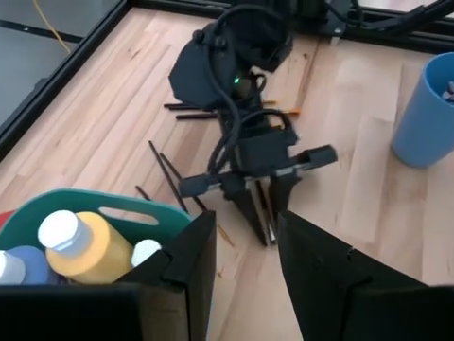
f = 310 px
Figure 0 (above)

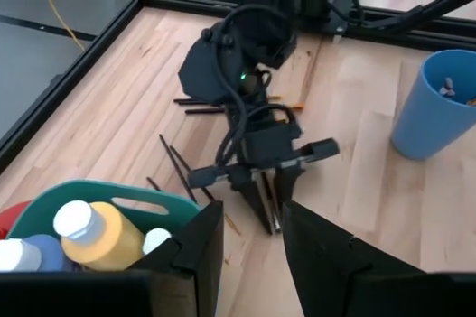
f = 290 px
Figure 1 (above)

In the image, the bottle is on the left.
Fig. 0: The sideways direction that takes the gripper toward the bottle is left.
